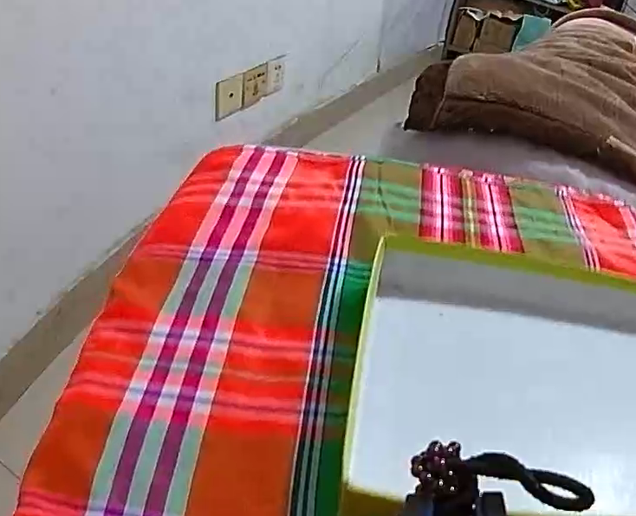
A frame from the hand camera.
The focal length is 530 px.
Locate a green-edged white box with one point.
579,409
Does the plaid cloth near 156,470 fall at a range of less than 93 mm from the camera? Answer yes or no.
no
